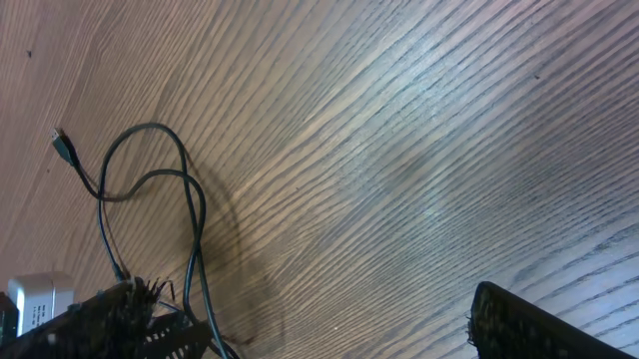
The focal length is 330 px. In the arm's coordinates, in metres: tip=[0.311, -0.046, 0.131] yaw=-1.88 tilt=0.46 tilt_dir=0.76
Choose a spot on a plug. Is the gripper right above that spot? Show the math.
Plug: pixel (65, 148)
Spot straight below the gripper: (401, 189)
Gap right in the picture ≈ -0.389 m
Gap up in the picture ≈ 0.008 m
Picture right, in the arm's axes = (cos(yaw), sin(yaw)) = (cos(-1.88), sin(-1.88)) = (-0.304, -0.953)
Picture up, in the arm's axes = (-sin(yaw), cos(yaw)) = (0.953, -0.304)
Move = gap right × picture right + gap up × picture up = -0.389 × (-0.304, -0.953) + 0.008 × (0.953, -0.304) = (0.126, 0.368) m
Goal = tip + move = (0.311, -0.046) + (0.126, 0.368) = (0.437, 0.322) m
Distance to move = √(0.126² + 0.368²) = 0.389 m
Lined up (within 0.02 m)? 0.389 ≥ 0.02, so no
